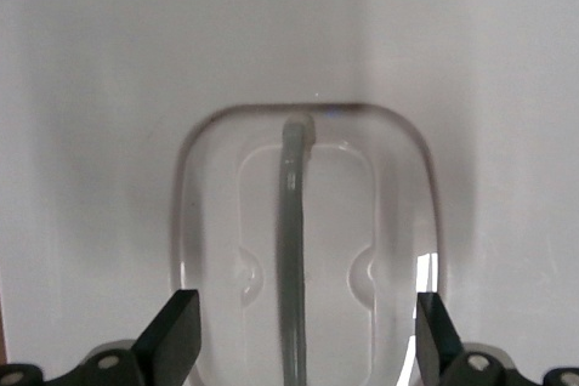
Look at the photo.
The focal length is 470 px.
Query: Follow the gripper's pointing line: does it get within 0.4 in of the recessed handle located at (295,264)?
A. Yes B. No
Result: B. No
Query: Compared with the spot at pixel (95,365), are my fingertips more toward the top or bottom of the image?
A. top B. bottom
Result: A. top
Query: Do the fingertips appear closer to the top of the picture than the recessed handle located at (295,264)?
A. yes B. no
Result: B. no
